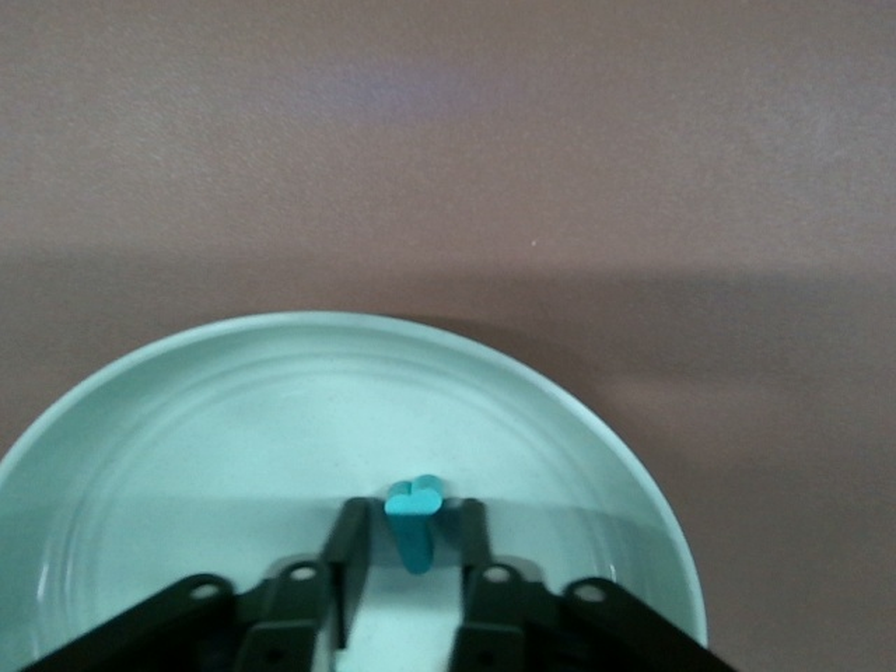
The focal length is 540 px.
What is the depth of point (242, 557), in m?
0.159
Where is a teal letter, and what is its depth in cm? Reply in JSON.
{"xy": [416, 517], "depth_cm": 14.6}
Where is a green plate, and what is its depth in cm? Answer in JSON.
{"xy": [168, 420], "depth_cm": 14.6}
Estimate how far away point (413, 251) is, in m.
0.147
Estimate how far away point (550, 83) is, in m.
0.139
